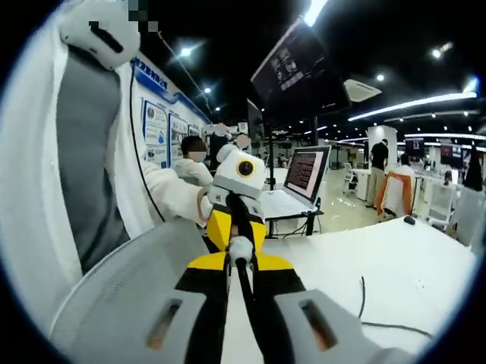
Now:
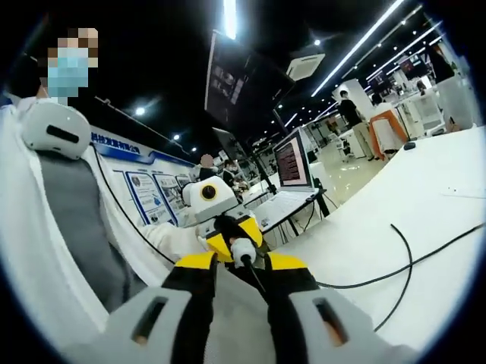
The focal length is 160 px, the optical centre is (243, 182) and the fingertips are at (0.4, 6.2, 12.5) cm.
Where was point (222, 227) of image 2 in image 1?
[233, 209]
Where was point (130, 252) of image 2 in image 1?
[122, 187]
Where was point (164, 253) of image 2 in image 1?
[153, 197]
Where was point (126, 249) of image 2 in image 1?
[119, 182]
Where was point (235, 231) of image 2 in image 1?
[243, 225]
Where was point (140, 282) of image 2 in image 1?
[120, 221]
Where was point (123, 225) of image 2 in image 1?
[127, 156]
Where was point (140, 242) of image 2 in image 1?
[137, 179]
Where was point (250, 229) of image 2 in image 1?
[257, 232]
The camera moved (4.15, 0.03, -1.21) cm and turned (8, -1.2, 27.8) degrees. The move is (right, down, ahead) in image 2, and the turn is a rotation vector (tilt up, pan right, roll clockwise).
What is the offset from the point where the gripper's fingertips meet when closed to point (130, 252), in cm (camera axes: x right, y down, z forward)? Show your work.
Same point in image 1: (122, 187)
Lens distortion: too large to triangulate
Estimated depth ≈ 21.8 cm
Right of the camera ≈ -20.7 cm
Down from the camera ≈ 13.0 cm
Offset = (right, down, depth) - fingertips = (-20.7, 13.0, 21.8) - (0.4, 6.2, 12.5) = (-21.1, 6.8, 9.3) cm
Would closing now pinch that exact spot? no
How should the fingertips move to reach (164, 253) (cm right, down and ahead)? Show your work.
Same point in image 1: (153, 197)
Lens distortion: too large to triangulate
Estimated depth ≈ 28.5 cm
Right of the camera ≈ -16.7 cm
Down from the camera ≈ 15.1 cm
Offset = (right, down, depth) - fingertips = (-16.7, 15.1, 28.5) - (0.4, 6.2, 12.5) = (-17.1, 8.9, 16.0) cm
Would closing now pinch that exact spot? no
